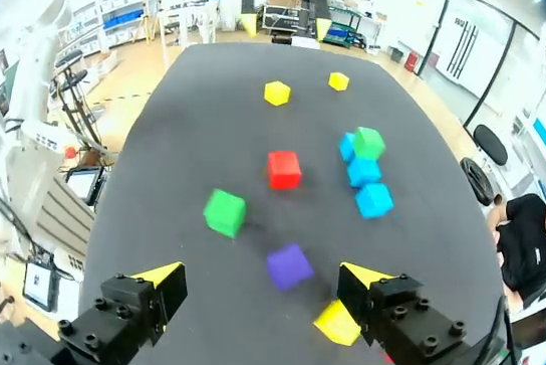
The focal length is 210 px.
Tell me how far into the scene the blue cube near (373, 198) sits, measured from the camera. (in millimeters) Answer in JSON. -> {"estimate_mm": 219}
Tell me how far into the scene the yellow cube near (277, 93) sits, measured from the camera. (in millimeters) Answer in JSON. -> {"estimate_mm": 328}
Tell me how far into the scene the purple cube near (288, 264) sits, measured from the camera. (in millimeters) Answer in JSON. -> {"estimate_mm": 169}
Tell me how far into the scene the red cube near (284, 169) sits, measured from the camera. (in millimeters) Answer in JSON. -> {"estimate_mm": 227}
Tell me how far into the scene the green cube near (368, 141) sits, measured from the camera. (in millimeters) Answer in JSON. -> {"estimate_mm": 230}
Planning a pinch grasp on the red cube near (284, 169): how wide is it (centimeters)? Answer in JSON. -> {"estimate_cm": 3.5}
